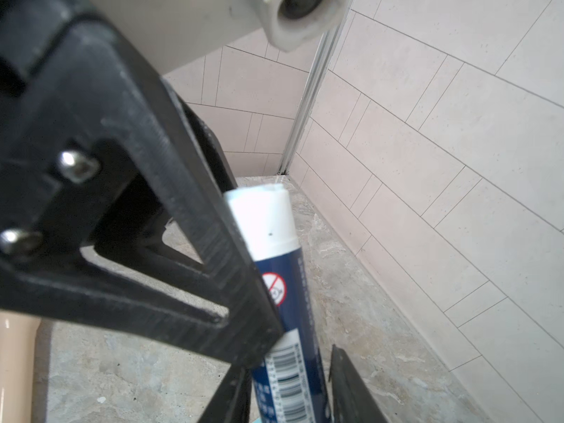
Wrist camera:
Which sits closer to the camera, the spot at pixel (275, 380) or the spot at pixel (488, 222), in this frame? Answer in JSON.
=> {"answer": "spot at pixel (275, 380)"}
What depth would a depth sensor at the camera report for the spot at pixel (483, 30)? I need it in cm. Answer in JSON.
=> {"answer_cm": 43.5}
what is distance between the glue stick @ (294, 311) and the spot at pixel (403, 233)
I need it in cm. Answer in JSON.
=> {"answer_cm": 59.6}
The glue stick @ (294, 311): more than 10 centimeters from the lens or not? Answer in JSON.
=> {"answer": false}
What's the camera's distance to the spot at pixel (528, 274)? I need it in cm. Answer in JSON.
=> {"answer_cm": 40.5}
Can you see whether the spot at pixel (403, 233) or the spot at pixel (53, 59) is farther from the camera? Answer in JSON.
=> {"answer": "spot at pixel (403, 233)"}
I'm wondering how far the spot at pixel (488, 222) is from the spot at pixel (164, 382). I need it in cm. Answer in JSON.
=> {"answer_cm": 61.7}
